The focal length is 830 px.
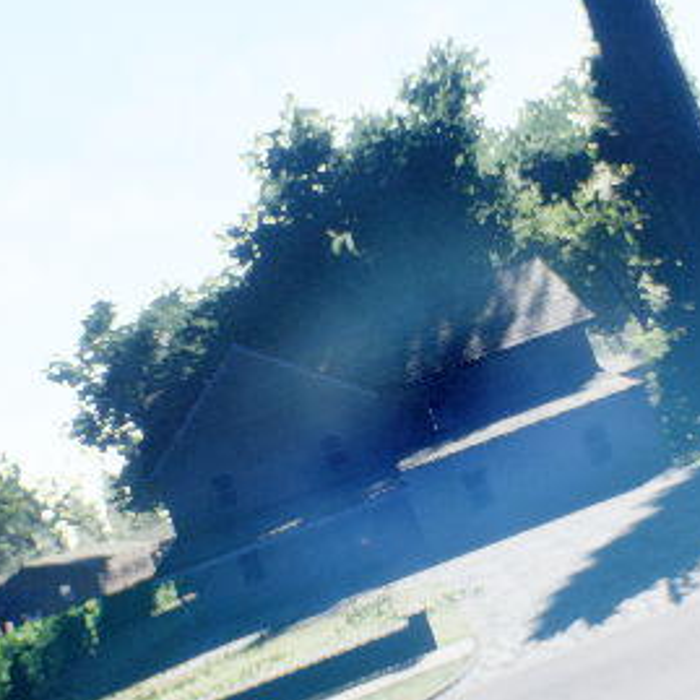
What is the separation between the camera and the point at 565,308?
38.4m

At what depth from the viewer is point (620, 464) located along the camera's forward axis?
3158cm

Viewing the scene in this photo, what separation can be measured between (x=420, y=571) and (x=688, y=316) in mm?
12862

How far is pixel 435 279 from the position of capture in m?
48.8

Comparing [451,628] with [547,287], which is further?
[547,287]

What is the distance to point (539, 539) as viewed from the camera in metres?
25.7

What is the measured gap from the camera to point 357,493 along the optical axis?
33.1m

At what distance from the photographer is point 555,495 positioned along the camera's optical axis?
3152 cm

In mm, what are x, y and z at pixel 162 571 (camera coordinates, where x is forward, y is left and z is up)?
(32154, 6904, -8475)

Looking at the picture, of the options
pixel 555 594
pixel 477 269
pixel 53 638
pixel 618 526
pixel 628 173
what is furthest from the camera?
pixel 477 269

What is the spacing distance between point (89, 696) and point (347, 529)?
12.1 metres

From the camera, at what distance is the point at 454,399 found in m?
37.2

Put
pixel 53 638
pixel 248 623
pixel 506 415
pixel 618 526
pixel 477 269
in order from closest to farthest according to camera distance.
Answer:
pixel 618 526 < pixel 248 623 < pixel 506 415 < pixel 53 638 < pixel 477 269

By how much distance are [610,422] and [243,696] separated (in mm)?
20000

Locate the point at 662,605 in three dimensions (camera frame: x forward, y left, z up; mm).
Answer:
(13701, -5437, -4450)

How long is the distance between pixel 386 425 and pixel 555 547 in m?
14.7

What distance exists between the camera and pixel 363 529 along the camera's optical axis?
120 feet

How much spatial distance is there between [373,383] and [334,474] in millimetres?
4459

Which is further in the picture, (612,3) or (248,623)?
(248,623)

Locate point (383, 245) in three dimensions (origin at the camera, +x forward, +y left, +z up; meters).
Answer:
(48.23, -2.18, 5.82)

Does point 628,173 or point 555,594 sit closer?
point 555,594

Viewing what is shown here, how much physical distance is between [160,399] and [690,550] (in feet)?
99.2

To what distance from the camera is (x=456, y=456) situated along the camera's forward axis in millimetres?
31866
